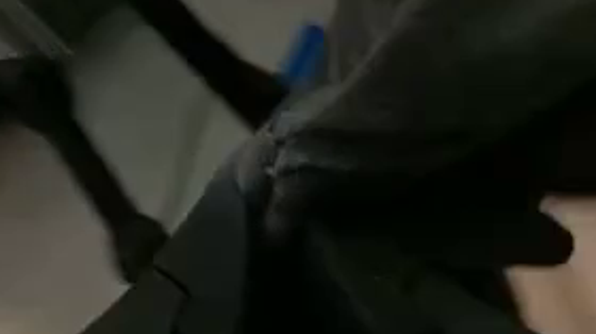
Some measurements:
farther target (the spot at (154,184), the spot at (313,156)) - the spot at (154,184)
depth reading for the spot at (216,143) - 3820 millimeters
distance from camera to the spot at (354,326) - 69 millimeters
less depth (the spot at (588,326) vs the spot at (343,124)) - the spot at (343,124)
estimated depth of the spot at (205,249) - 78 millimeters
real distance the spot at (154,184) to the spot at (588,326) - 3549 millimeters
direct distance the spot at (216,143)–the spot at (354,326) - 3783 millimeters
